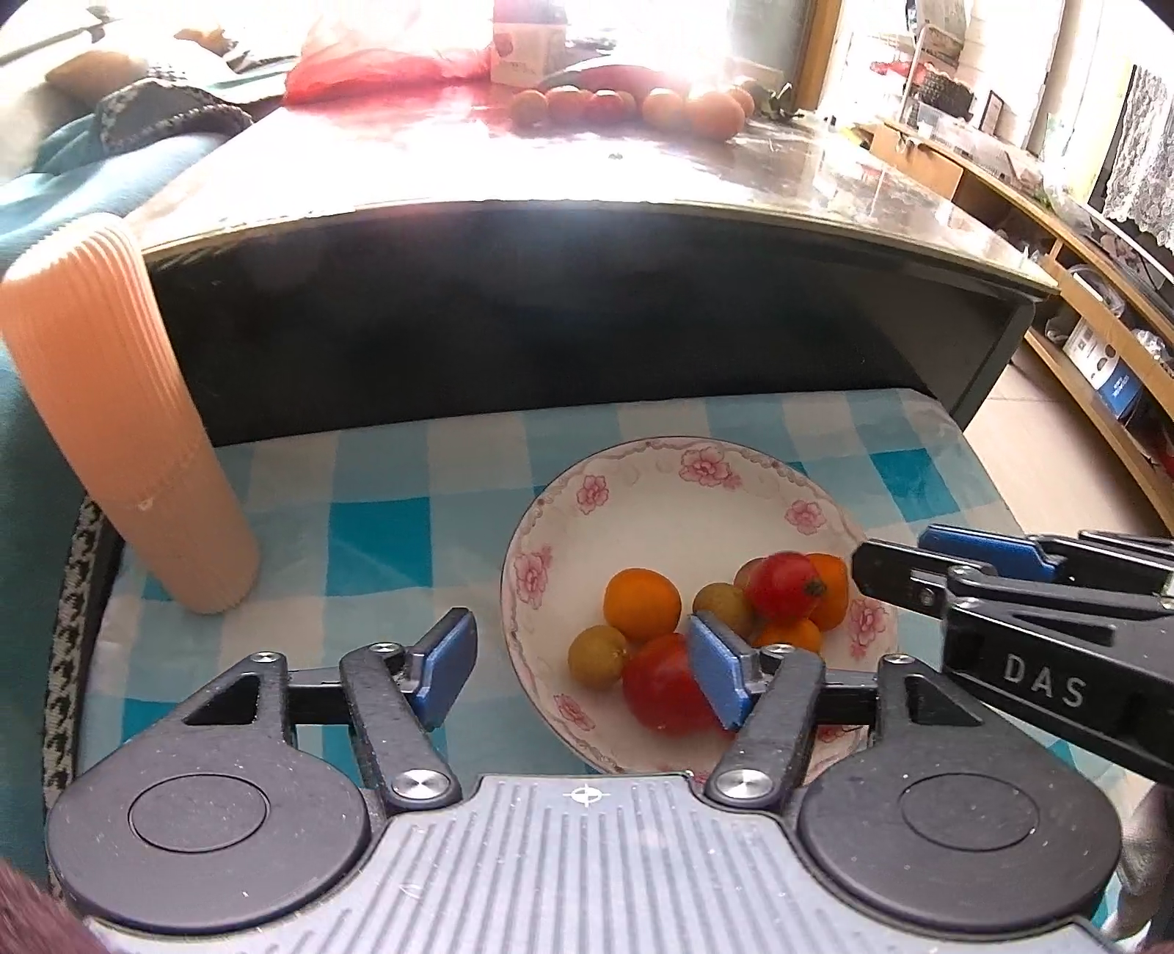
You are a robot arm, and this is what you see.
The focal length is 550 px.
To pick up the small brown-green round fruit @ (596, 657), how wide is it across?
(A) 40 mm
(B) 23 mm
(B)
The blue-checked cloth @ (381, 528) and the small brown-green round fruit @ (596, 657): which is further from the camera?
(A) the blue-checked cloth
(B) the small brown-green round fruit
(A)
what depth is the plate at
(A) 452 mm
(B) 287 mm
(B)
How far does the red fruit @ (784, 588) lie from the point of view of this shot?
(A) 431 mm
(B) 215 mm
(B)
